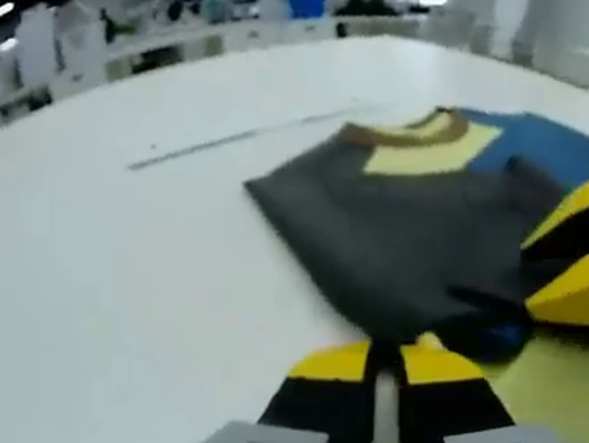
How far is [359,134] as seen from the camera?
273 mm

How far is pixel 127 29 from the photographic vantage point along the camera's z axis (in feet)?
13.81

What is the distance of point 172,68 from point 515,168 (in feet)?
2.58

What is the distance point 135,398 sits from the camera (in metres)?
0.12

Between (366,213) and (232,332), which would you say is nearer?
(232,332)

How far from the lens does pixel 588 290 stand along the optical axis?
0.261ft

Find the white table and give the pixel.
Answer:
(47, 273)

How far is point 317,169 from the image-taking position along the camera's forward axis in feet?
0.78

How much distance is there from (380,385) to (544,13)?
5.08 m

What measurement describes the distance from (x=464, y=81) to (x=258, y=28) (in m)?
1.88

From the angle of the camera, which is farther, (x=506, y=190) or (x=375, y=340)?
(x=506, y=190)

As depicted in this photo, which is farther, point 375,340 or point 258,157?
point 258,157

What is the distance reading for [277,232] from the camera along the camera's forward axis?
18.9cm

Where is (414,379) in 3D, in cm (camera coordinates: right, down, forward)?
(3.1, 4.4, 8.3)

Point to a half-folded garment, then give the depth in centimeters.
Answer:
[385, 216], 18.1 centimeters

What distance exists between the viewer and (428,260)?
145 mm

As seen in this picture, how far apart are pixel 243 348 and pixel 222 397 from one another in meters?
0.02

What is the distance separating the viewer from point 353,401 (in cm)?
7.6

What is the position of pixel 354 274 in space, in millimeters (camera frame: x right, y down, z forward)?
(25, 22, 142)
